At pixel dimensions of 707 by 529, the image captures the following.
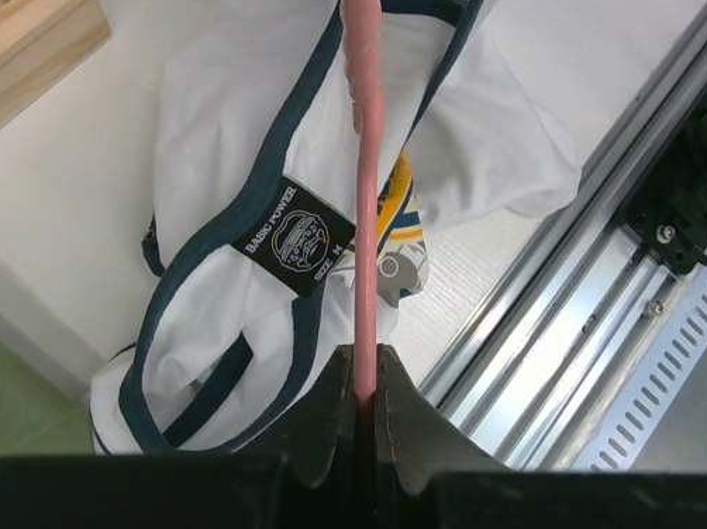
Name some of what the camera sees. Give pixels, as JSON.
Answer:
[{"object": "pink wire hanger", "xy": [362, 134]}]

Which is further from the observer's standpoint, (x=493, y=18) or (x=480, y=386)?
(x=493, y=18)

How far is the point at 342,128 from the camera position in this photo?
0.910ft

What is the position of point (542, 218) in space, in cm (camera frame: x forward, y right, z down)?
(37.8, 13.0, -3.1)

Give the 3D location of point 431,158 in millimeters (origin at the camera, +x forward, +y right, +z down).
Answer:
(341, 48, -65)

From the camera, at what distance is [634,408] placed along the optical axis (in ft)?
1.23

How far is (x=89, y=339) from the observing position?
12.02 inches

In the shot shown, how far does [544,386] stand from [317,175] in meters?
0.22

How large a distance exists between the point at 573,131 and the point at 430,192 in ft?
0.45

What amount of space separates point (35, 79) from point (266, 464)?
330 mm

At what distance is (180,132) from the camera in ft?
0.88

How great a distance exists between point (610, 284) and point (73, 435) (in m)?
0.35

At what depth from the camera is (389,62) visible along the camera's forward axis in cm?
30.6

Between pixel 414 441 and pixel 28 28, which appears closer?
pixel 414 441

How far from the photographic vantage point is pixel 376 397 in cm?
10.5

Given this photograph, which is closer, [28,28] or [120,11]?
[28,28]

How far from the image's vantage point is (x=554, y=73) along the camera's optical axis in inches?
15.44

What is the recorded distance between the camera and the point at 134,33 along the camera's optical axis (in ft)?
1.08
